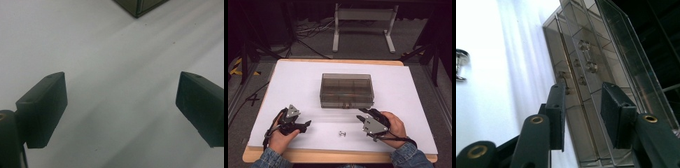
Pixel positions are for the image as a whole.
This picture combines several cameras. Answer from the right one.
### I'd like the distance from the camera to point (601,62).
Its depth is about 7.2 inches.

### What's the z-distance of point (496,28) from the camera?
It's 7.9 inches away.

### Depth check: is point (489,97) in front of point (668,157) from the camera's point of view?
no

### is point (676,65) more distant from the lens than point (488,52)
yes

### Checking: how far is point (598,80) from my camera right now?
Around 7.3 inches.

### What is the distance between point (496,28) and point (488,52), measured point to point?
Roughly 1.6 inches.

